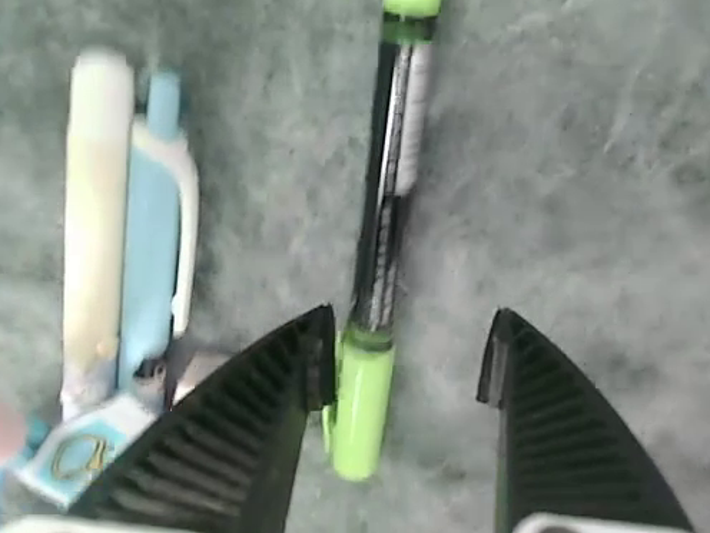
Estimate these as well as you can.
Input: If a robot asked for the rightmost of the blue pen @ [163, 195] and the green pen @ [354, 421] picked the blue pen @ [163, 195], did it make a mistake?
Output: yes
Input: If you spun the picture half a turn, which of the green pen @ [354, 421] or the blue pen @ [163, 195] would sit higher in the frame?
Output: the green pen
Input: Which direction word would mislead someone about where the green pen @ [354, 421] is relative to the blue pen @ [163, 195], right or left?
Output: left
